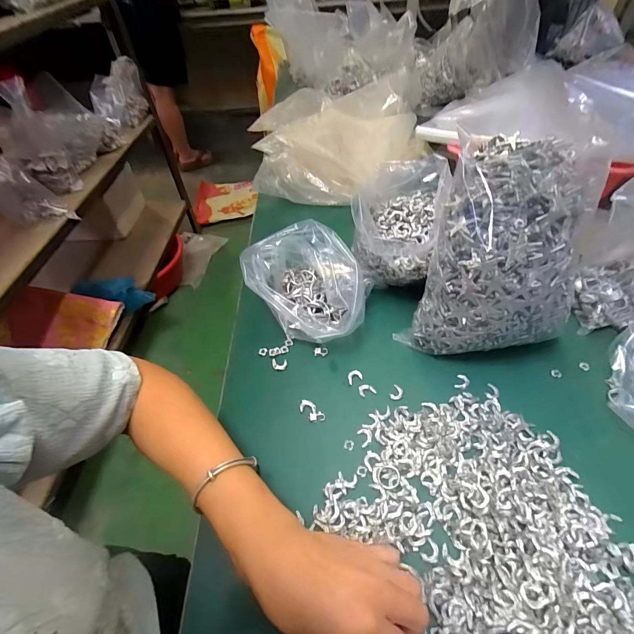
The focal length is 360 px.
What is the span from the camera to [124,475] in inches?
41.57

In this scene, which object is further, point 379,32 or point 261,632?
point 379,32

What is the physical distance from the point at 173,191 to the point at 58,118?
74.4 centimetres

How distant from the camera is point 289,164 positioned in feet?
2.201

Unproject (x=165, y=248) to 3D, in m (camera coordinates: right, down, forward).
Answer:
(-0.645, -0.291, 1.522)

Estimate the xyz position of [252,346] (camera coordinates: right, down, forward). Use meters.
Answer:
(-0.084, 0.039, 0.462)

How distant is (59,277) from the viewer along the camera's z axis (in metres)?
1.442

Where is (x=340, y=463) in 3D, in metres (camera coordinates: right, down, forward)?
(0.024, 0.146, 0.355)

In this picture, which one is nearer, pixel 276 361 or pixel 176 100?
pixel 276 361

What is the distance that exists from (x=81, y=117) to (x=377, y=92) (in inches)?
33.50

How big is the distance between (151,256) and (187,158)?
1028 mm

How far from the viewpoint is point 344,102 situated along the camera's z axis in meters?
0.849

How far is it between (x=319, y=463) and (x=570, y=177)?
35.1cm

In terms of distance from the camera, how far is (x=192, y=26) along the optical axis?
1612mm

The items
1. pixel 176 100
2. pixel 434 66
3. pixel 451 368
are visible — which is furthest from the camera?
pixel 176 100

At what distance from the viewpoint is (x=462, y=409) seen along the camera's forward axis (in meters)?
0.387

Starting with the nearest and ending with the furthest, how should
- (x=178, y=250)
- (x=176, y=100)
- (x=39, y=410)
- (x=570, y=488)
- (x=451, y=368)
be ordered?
(x=39, y=410) < (x=570, y=488) < (x=451, y=368) < (x=178, y=250) < (x=176, y=100)

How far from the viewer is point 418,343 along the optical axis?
17.30 inches

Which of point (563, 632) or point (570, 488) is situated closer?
point (563, 632)

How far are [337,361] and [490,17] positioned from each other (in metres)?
0.851

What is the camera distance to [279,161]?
0.677m

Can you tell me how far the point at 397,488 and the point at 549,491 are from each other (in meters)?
0.135

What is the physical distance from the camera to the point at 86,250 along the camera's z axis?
1.487 m
